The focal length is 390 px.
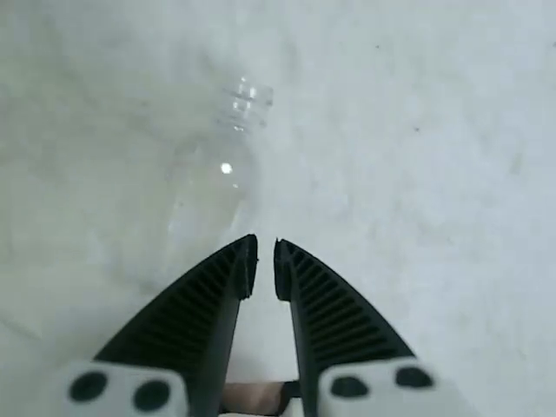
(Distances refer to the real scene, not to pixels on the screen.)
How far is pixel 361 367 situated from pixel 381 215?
4.05 inches

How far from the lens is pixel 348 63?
6.03 inches

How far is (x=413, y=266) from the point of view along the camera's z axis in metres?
0.181

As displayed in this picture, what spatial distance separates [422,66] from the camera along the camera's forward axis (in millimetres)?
152

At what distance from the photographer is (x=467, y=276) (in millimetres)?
182

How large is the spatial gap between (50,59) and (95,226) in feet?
0.233

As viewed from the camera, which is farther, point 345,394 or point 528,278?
point 528,278

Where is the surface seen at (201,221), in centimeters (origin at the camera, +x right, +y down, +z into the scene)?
(-3.8, 0.6, 17.7)

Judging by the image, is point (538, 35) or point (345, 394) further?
point (538, 35)

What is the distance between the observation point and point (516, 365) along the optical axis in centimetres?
19.7

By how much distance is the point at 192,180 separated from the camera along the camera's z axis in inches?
6.71

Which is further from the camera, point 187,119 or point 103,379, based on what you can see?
point 187,119

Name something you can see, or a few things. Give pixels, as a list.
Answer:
- uncapped clear bottle (213,186)

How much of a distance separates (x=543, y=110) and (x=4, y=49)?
21.6 cm

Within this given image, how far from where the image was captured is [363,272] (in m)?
0.183

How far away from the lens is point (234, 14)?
14.9cm

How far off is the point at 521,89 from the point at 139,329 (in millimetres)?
159

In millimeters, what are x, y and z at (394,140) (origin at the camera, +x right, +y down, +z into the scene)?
(45, -28, 162)
